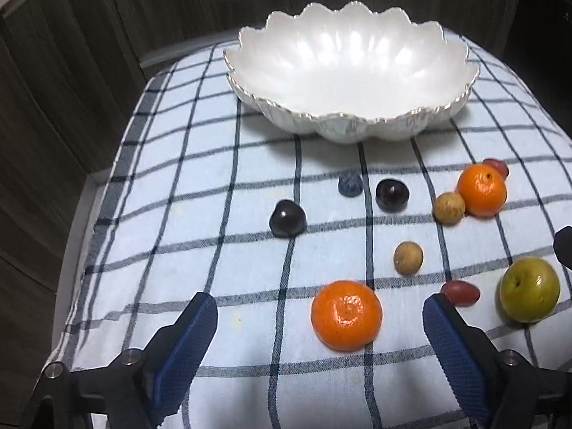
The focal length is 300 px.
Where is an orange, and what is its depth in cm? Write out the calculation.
Position in the image: (345, 310)
Endpoints: (311, 315), (382, 315)
Size in the image = 382 − 311 = 71 px
Physical size ≈ 4.4 cm
Distance = focal length × physical size / size in the image = 300 × 4.4 / 71 = 18.6 cm
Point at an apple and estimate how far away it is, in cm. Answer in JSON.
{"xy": [531, 281], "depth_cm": 16.4}
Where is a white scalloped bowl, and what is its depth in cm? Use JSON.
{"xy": [351, 74], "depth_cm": 35.8}
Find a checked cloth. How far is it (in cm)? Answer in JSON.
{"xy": [286, 425], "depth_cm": 15.9}
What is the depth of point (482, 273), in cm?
21.1
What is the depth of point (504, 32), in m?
0.607
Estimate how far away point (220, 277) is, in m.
0.221
